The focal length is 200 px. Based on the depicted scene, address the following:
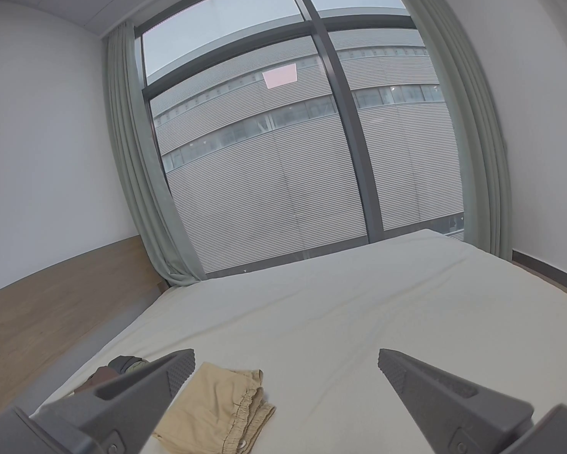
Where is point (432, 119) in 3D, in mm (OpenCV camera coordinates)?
(1012, -769, 1101)

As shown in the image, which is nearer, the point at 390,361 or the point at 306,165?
the point at 390,361

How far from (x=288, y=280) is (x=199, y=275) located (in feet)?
2.59

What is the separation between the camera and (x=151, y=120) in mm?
1331

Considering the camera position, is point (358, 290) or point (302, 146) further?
point (302, 146)

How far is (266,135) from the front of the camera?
133.4 cm

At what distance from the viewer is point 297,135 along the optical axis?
4.329ft

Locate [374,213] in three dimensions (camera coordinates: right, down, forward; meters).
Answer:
(0.596, -0.095, 1.237)

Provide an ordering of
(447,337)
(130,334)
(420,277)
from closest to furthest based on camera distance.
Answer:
1. (447,337)
2. (420,277)
3. (130,334)

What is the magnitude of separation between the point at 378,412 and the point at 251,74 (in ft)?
5.95

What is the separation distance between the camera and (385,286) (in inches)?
27.24

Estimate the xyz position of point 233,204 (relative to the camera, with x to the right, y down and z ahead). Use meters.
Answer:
(-0.356, -0.160, 1.407)

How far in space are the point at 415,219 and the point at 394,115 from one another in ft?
2.33

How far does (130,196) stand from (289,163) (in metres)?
1.16

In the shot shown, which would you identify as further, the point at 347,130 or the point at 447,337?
the point at 347,130

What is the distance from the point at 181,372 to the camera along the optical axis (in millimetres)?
72

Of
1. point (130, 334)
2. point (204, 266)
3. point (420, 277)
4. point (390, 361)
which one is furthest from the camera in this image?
point (204, 266)

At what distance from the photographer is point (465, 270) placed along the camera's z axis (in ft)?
1.94

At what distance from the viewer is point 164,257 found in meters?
1.30

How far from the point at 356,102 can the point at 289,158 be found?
0.58 metres

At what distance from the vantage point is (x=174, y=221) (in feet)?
4.31

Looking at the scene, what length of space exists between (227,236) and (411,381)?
57.33 inches

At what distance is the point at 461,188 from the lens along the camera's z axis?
1131 millimetres
